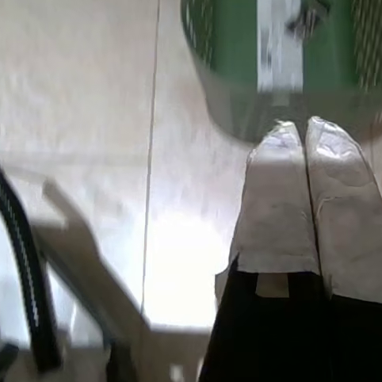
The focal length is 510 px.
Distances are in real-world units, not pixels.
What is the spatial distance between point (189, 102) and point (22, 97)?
9.60 inches

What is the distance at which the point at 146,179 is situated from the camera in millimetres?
760

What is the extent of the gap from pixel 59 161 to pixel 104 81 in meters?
0.14

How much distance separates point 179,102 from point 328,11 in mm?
278

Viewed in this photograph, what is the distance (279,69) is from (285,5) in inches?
4.35

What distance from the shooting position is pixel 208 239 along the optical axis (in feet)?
2.44

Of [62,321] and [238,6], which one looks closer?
[62,321]

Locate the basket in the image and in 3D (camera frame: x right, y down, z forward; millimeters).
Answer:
[307,12], at (185, -283, 789)

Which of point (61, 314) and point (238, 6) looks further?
point (238, 6)

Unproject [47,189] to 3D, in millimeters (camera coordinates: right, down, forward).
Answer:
(-200, -4, 766)

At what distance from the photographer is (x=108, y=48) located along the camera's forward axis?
0.80 meters

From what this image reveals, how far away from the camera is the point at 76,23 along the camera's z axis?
0.81 metres

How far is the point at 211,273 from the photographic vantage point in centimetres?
73.8

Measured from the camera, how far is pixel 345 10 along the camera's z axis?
76.4cm

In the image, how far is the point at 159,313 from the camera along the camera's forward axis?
729 millimetres

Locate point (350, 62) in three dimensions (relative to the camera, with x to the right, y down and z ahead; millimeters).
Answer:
(241, -194, 749)

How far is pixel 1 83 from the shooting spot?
798 millimetres

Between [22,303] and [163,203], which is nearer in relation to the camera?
[22,303]
